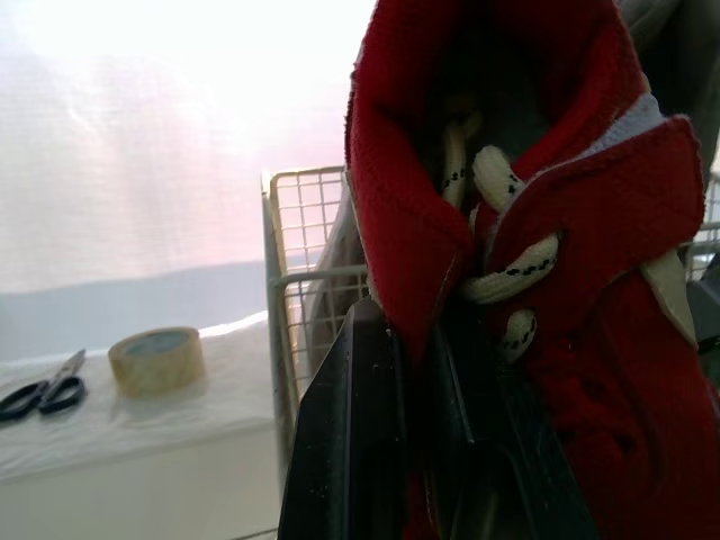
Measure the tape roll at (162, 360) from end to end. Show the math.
Actual size ≈ 10.3 cm
Endpoints: (114, 373), (201, 351)
Size in pixels = √((201 − 114)² + (373 − 351)²) = 90 px
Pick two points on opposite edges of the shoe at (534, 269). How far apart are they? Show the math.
Actual size ≈ 5.5 cm
Endpoints: (371, 282), (678, 259)
Size in pixels = √((678 − 371)² + (282 − 259)²) = 308 px
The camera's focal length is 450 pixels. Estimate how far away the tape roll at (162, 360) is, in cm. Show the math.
Depth = focal length × actual size / size in pixels = 450 × 10.3 / 90 = 51.5 cm
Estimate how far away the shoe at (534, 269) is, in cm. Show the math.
Depth = focal length × actual size / size in pixels = 450 × 5.5 / 308 = 8.0 cm
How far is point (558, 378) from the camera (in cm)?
7.9
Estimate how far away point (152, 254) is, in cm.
74.3
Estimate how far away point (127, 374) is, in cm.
50.9
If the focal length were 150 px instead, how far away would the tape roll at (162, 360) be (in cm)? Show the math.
Depth = focal length × actual size / size in pixels = 150 × 10.3 / 90 = 17.2 cm
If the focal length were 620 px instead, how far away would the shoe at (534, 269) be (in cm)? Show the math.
Depth = focal length × actual size / size in pixels = 620 × 5.5 / 308 = 11.1 cm
